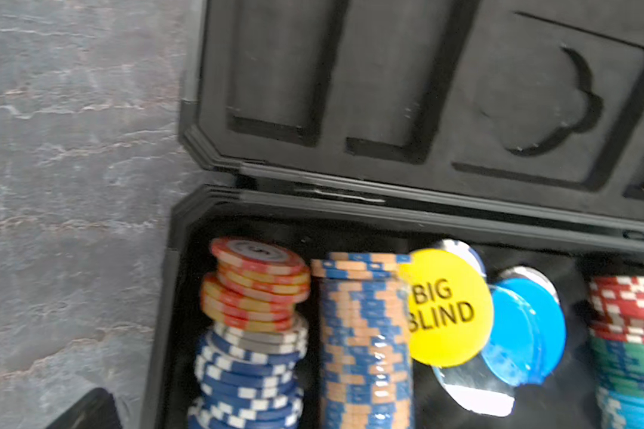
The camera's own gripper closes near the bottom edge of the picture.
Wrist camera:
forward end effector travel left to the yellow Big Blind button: 3.1 inches
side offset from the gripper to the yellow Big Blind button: 2.5 inches to the right
